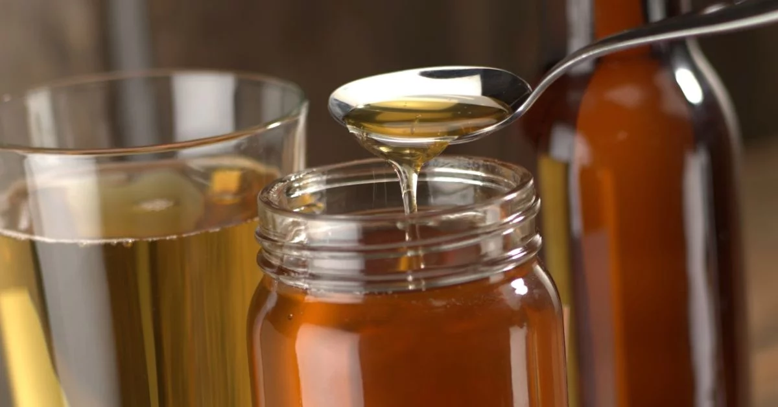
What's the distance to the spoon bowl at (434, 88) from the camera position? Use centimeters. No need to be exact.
Roughly 40 centimeters.
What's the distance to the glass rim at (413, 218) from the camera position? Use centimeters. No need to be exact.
Roughly 34 centimeters.
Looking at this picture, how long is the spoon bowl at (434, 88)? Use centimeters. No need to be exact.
Roughly 5 centimeters.
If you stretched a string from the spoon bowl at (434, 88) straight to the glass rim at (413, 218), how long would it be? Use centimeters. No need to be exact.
Roughly 7 centimeters.
